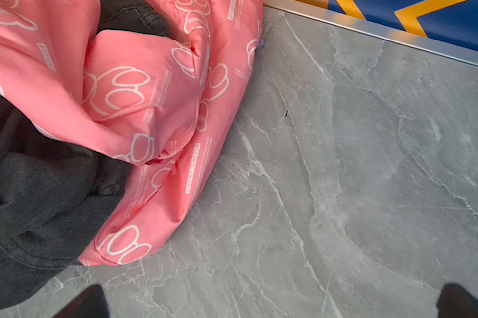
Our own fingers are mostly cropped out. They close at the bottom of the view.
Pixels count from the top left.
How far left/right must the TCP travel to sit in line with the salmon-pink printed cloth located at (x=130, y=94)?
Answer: Something like 0.094 m to the left.
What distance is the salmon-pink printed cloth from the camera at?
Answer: About 0.228 m.
